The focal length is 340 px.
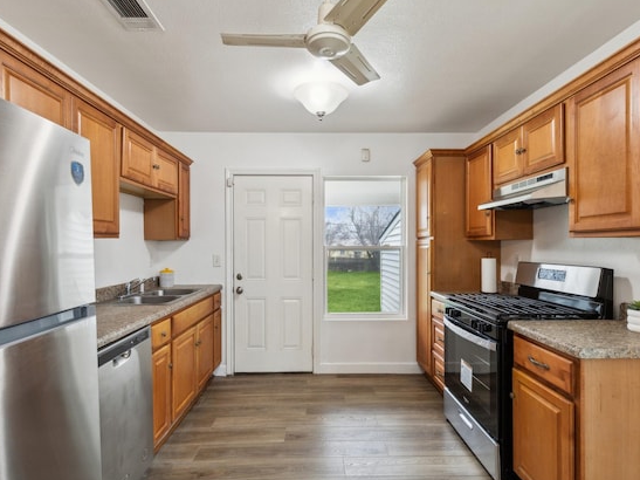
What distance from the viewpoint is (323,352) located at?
3.62m

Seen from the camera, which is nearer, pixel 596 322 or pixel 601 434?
pixel 601 434

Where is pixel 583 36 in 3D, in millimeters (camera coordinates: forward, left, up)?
(1928, -1486, 1147)

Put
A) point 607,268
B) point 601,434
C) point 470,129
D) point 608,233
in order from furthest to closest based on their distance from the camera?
point 470,129 → point 607,268 → point 608,233 → point 601,434

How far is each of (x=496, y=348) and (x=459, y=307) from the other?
0.51m

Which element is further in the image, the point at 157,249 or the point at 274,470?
the point at 157,249

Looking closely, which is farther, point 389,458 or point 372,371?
point 372,371

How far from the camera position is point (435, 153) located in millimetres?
3119

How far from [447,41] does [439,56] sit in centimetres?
16

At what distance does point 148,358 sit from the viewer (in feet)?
6.44

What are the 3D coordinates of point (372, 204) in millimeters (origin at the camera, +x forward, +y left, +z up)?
(3720, -570, 387)

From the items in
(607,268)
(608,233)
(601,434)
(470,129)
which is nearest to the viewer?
(601,434)

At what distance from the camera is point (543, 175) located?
2.05 meters

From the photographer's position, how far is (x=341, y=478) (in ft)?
6.67

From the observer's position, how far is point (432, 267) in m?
3.09

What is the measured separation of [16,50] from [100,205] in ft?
2.69

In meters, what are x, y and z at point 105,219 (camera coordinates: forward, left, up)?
(2.08, 1.29, 0.12)

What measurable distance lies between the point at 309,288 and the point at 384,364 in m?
1.11

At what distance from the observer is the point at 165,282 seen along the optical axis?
340cm

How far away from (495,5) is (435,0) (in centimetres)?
30

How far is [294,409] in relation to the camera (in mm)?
2842

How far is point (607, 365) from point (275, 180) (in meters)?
2.97

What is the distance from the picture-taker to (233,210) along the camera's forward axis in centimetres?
360
